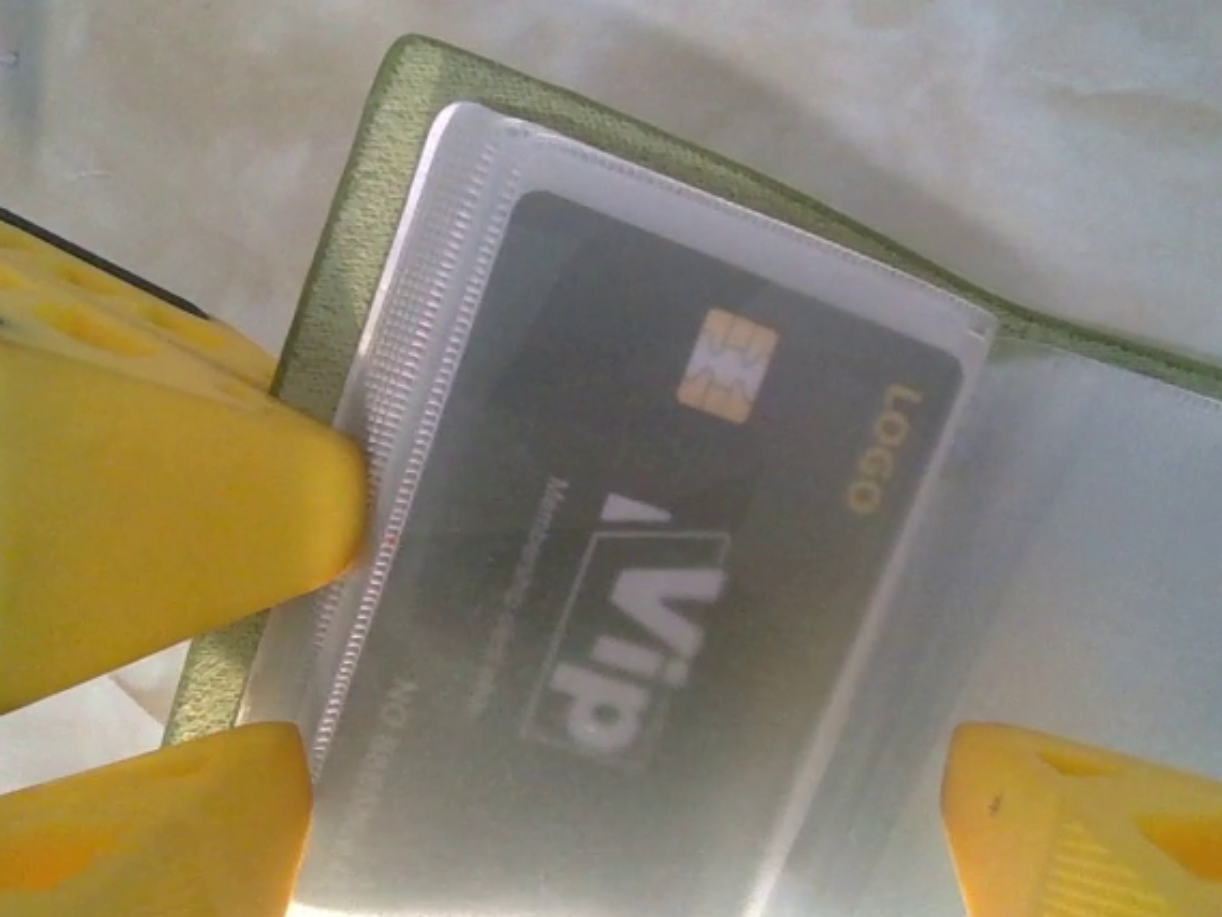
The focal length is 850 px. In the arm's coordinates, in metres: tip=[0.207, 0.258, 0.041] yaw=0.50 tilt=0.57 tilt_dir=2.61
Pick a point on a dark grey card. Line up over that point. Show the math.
Dark grey card: at (623, 570)
Going straight down, the gripper lands at: (640, 756)
Offset right in the image ≈ -0.001 m
Offset up in the image ≈ 0.021 m
Image right, in the arm's axes = (cos(yaw), sin(yaw)) = (cos(0.50), sin(0.50)) = (0.878, 0.479)
Image up, in the arm's axes = (-sin(yaw), cos(yaw)) = (-0.479, 0.878)
Move = offset right × image right + offset up × image up = -0.001 × (0.878, 0.479) + 0.021 × (-0.479, 0.878) = (-0.011, 0.018) m
Goal = tip + move = (0.207, 0.258) + (-0.011, 0.018) = (0.196, 0.276) m
Length of the move = √((-0.011)² + 0.018²) = 0.021 m
Lined up to begin with (within 0.02 m)? 0.021 ≥ 0.02, so no
